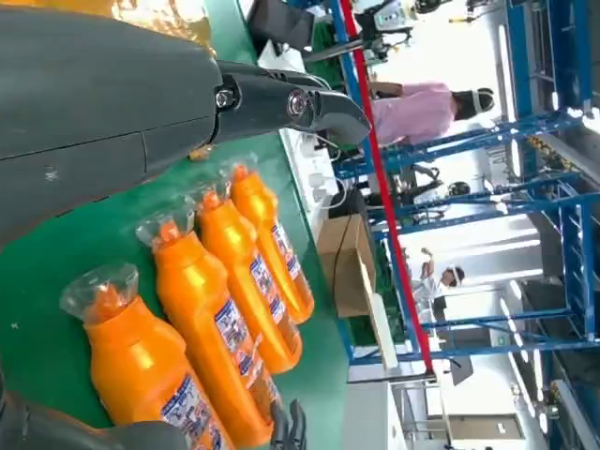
Q: State how much farther from the camera the surface at <228, 375> is than the surface at <93, 367>.
A: Roughly 11.3 cm.
Q: Is the surface at <57, 401> further back in the scene than the surface at <427, 98>? Yes or no?
A: No.
Q: Between the surface at <134, 302> and the surface at <384, 110>, which is at greater depth?
A: The surface at <384, 110>.
Q: 100 cm: is the surface at <382, 94> farther than that from the camera? Yes or no?
A: Yes.
Q: How far apart are the surface at <384, 110> and the surface at <93, 367> in real space, point to point?
A: Roughly 244.8 cm.
